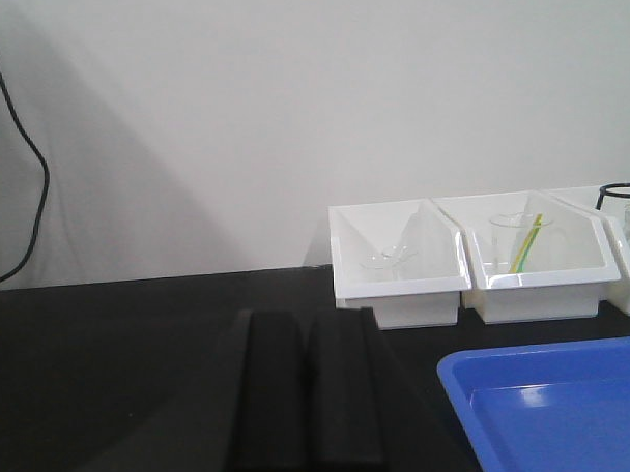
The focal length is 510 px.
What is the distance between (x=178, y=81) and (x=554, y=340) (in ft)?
2.087

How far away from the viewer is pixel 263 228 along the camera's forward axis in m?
0.850

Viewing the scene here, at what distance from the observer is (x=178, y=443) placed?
0.233 ft

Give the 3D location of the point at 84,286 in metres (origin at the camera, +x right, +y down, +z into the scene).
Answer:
(-0.391, 0.085, 0.862)

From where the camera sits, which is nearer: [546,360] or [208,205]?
[546,360]

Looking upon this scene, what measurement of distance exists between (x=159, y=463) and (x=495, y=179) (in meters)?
0.824

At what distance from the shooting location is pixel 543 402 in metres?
0.447

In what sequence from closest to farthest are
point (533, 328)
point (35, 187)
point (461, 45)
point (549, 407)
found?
1. point (549, 407)
2. point (533, 328)
3. point (461, 45)
4. point (35, 187)

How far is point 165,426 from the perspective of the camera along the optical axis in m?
0.075

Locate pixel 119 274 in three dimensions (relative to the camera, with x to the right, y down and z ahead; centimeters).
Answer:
(-33.7, 6.7, 87.5)

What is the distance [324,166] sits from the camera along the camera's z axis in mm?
821

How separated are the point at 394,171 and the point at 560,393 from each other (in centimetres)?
44.6

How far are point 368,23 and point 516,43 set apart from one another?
0.740 ft

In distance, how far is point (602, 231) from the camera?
1.898 feet

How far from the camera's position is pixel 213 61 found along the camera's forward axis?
0.785 meters

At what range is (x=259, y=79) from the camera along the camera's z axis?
790 mm

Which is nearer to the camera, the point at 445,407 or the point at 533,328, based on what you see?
the point at 445,407

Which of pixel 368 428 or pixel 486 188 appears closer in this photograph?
pixel 368 428

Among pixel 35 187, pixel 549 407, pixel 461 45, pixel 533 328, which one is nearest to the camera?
pixel 549 407

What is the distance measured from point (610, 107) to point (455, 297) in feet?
1.471

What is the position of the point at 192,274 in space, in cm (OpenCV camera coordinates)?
(-21.2, 6.7, 87.1)

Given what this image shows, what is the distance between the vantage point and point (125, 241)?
0.861 metres

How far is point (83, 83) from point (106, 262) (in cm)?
29.8
